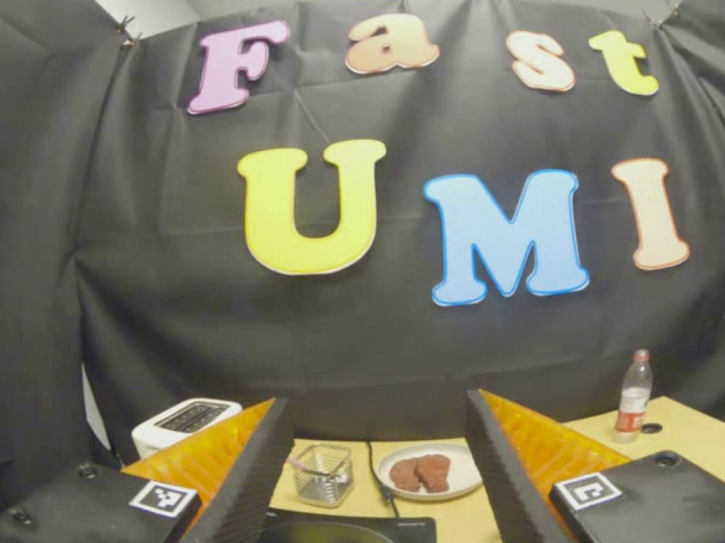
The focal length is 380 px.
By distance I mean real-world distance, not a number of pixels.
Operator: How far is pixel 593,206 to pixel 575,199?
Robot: 54 mm
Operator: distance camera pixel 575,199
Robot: 758 mm
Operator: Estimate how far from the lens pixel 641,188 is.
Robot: 726 mm
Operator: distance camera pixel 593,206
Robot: 750 mm
